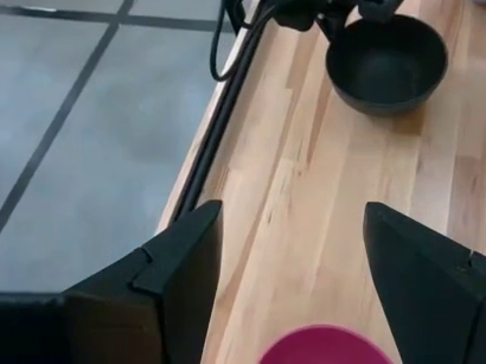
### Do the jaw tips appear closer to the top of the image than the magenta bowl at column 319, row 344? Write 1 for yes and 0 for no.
1.

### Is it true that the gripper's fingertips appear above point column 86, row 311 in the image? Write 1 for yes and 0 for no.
1.

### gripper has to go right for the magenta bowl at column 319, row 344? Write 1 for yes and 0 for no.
1

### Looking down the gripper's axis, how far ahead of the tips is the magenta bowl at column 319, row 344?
Measured along the approach axis, the fingertips are short of the magenta bowl at column 319, row 344 by 18.5 cm.

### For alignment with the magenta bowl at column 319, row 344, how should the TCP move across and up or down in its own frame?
The sideways and vertical offset from the gripper's axis to the magenta bowl at column 319, row 344 is 4.0 cm right and 24.0 cm down.

